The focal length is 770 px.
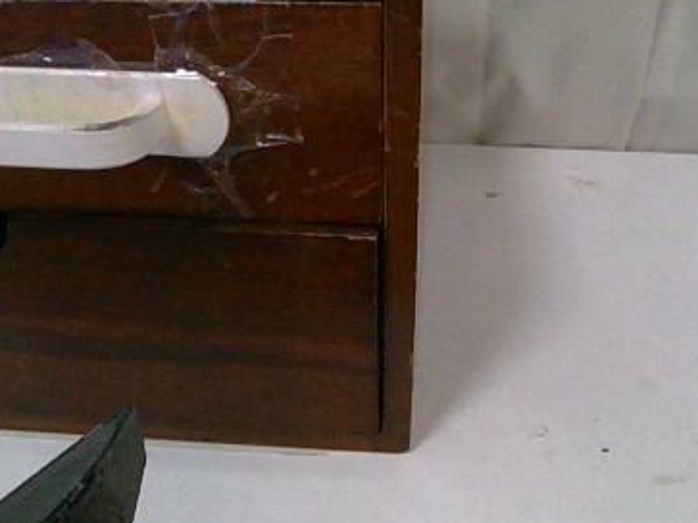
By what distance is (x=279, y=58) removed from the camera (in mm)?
252

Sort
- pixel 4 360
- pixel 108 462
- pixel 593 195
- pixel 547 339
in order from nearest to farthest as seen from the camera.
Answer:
pixel 108 462 → pixel 4 360 → pixel 547 339 → pixel 593 195

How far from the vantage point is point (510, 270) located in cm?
48.1

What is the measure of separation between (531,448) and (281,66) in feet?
0.684

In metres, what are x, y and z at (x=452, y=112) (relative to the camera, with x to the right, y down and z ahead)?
(0.083, -0.119, 0.607)

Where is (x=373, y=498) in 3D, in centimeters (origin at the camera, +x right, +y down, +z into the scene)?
(1.1, 10.1, 32.6)

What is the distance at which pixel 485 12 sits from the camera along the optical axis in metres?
0.555

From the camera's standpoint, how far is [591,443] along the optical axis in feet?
1.154

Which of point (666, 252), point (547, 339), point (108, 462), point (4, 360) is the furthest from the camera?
point (666, 252)

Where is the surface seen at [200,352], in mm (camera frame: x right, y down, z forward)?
(-61, 38, 321)

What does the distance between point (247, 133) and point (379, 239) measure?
0.202 ft

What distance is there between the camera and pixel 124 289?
307 millimetres

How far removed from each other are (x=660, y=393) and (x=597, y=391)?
0.032 metres

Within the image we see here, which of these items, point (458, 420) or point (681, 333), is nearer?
point (458, 420)

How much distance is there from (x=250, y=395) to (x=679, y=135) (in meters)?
0.433

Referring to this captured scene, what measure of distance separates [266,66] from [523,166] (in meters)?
0.390

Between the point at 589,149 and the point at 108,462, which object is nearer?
the point at 108,462

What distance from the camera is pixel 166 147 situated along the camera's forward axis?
268 mm

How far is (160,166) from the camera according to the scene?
0.912 ft

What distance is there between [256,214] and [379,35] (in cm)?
8.1

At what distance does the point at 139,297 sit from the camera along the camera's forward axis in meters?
0.307

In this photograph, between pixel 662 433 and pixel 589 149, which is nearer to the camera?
pixel 662 433

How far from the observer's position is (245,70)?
0.837 ft
